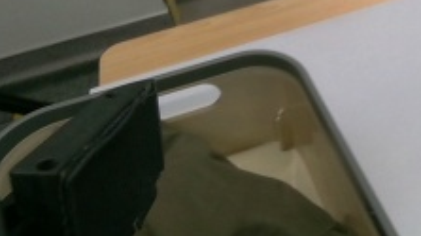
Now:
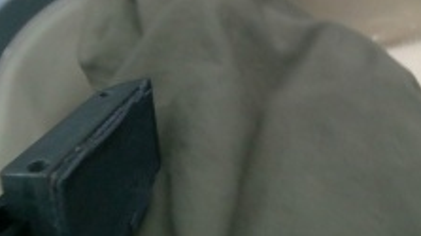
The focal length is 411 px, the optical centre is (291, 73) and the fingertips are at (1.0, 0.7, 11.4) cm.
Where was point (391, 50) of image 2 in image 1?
[241, 152]
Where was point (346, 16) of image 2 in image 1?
[210, 131]
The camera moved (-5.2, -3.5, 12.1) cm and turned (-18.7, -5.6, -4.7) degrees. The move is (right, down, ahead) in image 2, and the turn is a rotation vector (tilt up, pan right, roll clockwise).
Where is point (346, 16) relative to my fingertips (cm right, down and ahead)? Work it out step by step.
Match in image 1: (210, 131)
Lens distortion: small
Without the rotation = (210, 131) rotated by (18.7, 5.6, 4.7) degrees = (252, -9)
Disparity in x = 252 - 346 = -94 px
Pixels from centre = 252 - 291 = -39 px
Depth = (focal length * move right - pixels from centre * move ahead) / disparity = (411 * (-5.2) - (-39) * 12.1) / (-94) = (-2137.2 - (-471.9)) / (-94) = -1665.3 / (-94) = 17.7 cm
Right of the camera = (x - centre x) * depth / focal length = (346 - 291) * 17.7 / 411 = 2.4 cm
Down from the camera = (y - centre y) * depth / focal length = (16 - 73) * 17.7 / 411 = -2.5 cm
Offset = (right, down, depth) - fingertips = (2.4, -2.5, 17.7) - (1.0, 0.7, 11.4) = (1.4, -3.2, 6.3) cm
Between the fingers? no
